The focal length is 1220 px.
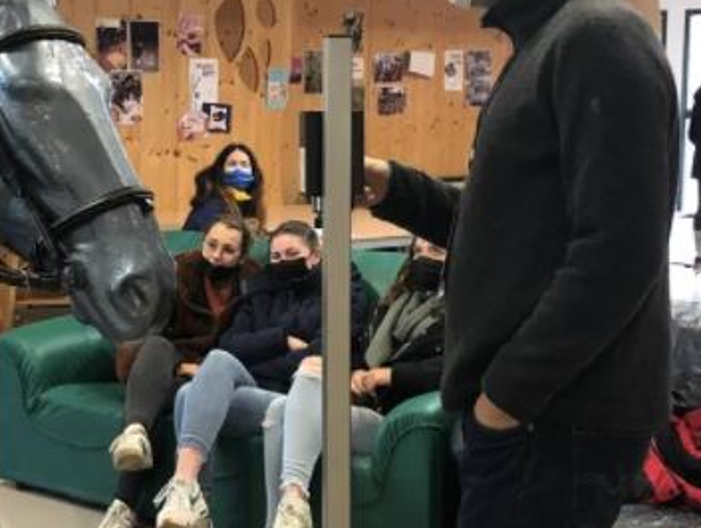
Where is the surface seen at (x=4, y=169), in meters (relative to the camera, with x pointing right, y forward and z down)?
(-0.45, 1.55, -0.12)

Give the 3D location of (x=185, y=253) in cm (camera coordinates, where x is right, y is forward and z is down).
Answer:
(-62, 451, -4)

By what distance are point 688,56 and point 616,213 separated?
13865mm

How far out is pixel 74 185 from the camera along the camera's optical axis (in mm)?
1532

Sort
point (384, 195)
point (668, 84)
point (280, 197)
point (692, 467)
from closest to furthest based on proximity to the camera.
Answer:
1. point (668, 84)
2. point (384, 195)
3. point (692, 467)
4. point (280, 197)

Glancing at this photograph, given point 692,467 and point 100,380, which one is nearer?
point 692,467

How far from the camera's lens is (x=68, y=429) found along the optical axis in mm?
4195

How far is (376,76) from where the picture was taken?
960 cm

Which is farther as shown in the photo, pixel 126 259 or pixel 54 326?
pixel 54 326

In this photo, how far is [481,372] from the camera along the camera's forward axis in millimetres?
1767

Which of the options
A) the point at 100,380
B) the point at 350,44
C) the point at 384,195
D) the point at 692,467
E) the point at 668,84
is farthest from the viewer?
the point at 100,380

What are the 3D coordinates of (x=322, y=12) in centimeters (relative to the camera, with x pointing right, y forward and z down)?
(-21, 902, -186)

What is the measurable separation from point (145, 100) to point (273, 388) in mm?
3903

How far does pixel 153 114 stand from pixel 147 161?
30cm

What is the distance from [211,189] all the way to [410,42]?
463cm

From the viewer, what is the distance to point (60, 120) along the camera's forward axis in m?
1.54

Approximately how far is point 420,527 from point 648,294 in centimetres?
193

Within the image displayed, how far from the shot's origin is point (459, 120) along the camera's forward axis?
10415 millimetres

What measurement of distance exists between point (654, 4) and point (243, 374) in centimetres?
1010

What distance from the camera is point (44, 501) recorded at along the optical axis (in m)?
4.32

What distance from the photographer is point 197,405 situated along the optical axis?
3759 millimetres

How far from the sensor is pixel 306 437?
11.9 ft
